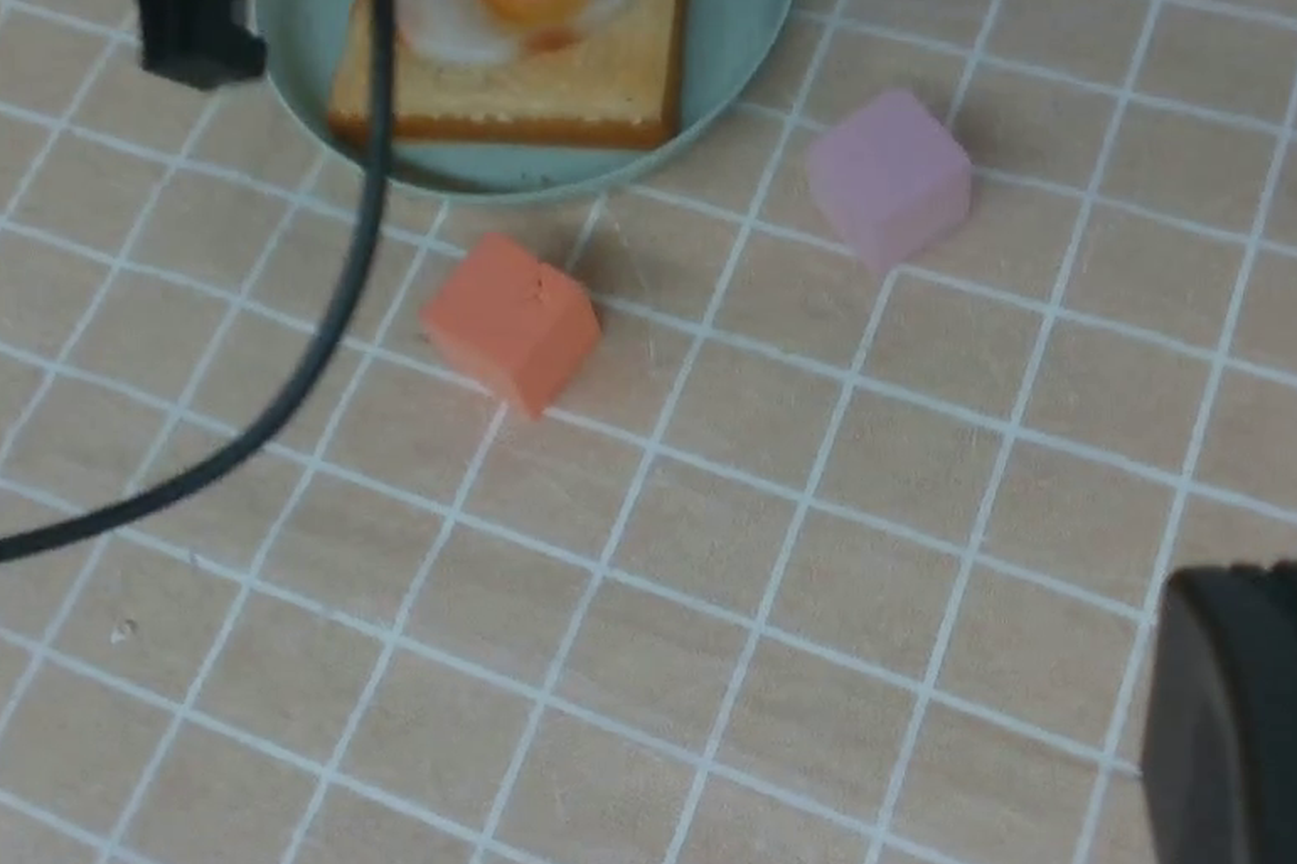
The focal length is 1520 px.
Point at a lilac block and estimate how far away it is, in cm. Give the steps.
Location: (883, 162)
Opposite edges: (848, 117), (934, 241)
Size in pixels = √((934 − 848)² + (241 − 117)²) = 151 px
Physical size ≈ 4.6 cm
Depth = focal length × physical size / size in pixels = 1520 × 4.6 / 151 = 46.3 cm
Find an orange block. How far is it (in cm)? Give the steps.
Location: (509, 314)
Opposite edges: (449, 277), (577, 368)
Size in pixels = √((577 − 449)² + (368 − 277)²) = 157 px
Physical size ≈ 4.7 cm
Depth = focal length × physical size / size in pixels = 1520 × 4.7 / 157 = 45.5 cm
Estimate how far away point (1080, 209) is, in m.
0.466
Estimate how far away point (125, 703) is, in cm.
44.3
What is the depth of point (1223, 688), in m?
0.094
